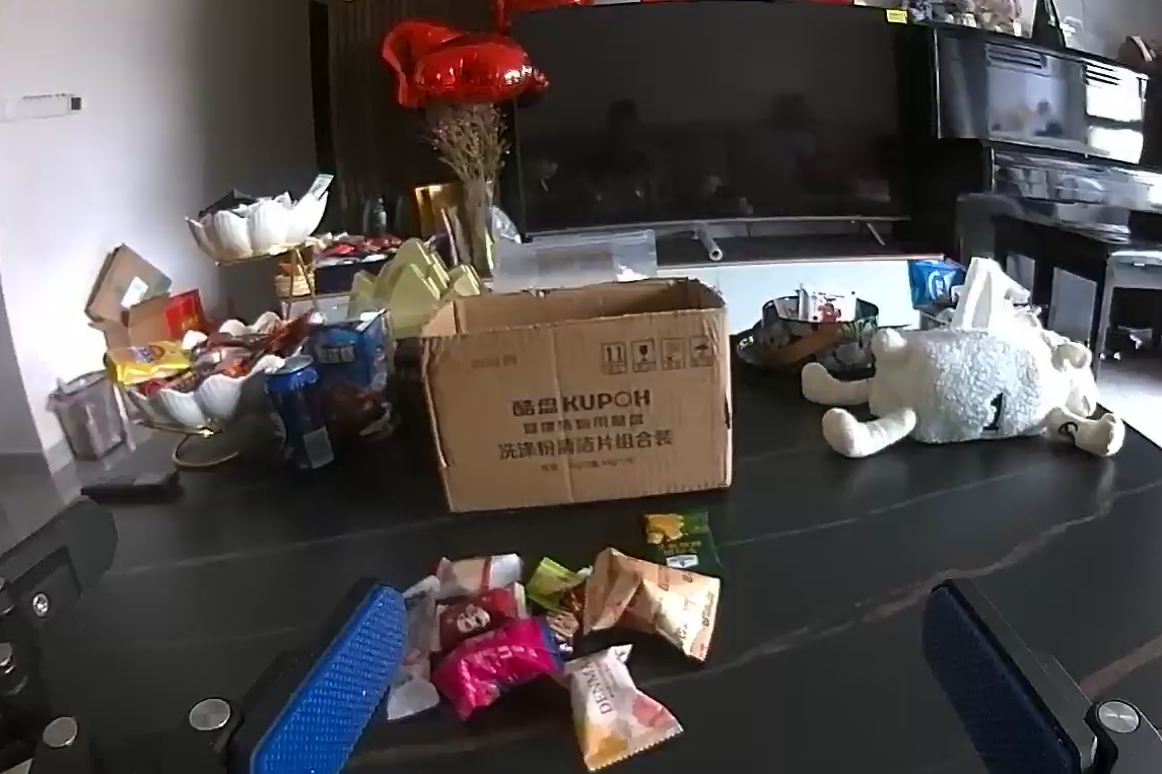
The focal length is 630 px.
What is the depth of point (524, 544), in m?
0.453
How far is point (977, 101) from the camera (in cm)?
162.0
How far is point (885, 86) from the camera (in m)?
1.725
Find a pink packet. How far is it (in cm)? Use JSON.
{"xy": [494, 660], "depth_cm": 30.0}
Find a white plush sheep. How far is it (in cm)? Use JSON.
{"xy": [961, 392], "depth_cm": 53.4}
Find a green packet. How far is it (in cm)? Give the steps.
Position in the image: (682, 541)
Edges: (643, 543), (716, 543)
Size in pixels = 716 − 643 = 73 px
Actual size ≈ 5.1 cm
Depth = focal length × actual size ÷ size in pixels = 630 × 5.1 ÷ 73 = 44.0 cm
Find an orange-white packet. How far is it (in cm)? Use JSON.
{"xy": [621, 711], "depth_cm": 28.6}
